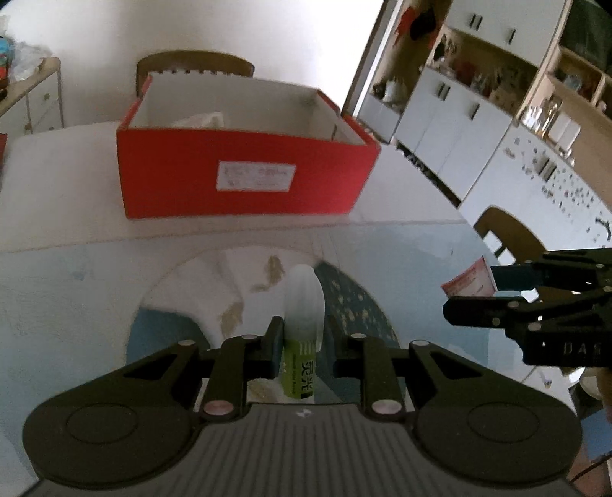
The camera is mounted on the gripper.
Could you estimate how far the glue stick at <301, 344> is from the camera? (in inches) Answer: 5.4
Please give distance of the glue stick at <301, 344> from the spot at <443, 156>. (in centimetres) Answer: 237.4
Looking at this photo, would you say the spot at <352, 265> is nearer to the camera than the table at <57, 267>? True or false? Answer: false
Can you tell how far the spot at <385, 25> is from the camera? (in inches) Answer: 82.2
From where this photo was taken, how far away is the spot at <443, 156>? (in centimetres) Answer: 202.8
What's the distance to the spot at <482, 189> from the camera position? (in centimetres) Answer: 175.5
